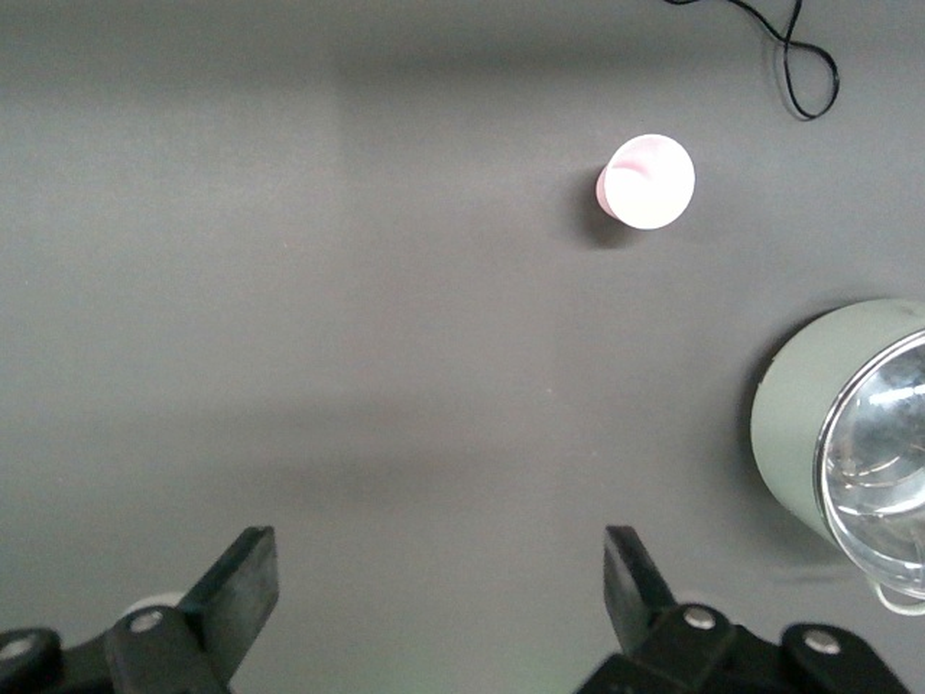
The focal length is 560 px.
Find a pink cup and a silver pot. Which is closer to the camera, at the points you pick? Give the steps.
Pink cup: pixel (649, 180), depth ≈ 50.8 cm
Silver pot: pixel (824, 420), depth ≈ 45.4 cm
Depths: 45.4 < 50.8
Closer: silver pot
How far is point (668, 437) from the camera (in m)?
0.59
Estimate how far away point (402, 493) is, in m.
0.61
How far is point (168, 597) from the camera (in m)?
0.64
